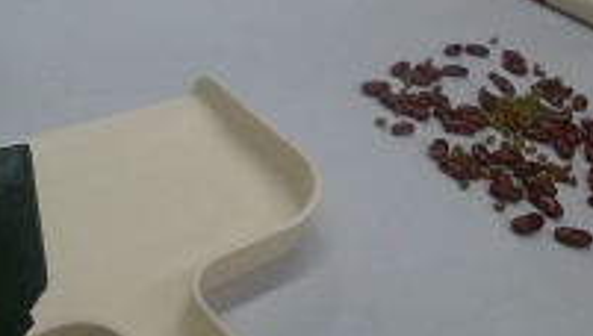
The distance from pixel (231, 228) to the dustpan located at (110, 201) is 4cm.
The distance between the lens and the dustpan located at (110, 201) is 23cm.
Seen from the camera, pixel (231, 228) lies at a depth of 23cm.
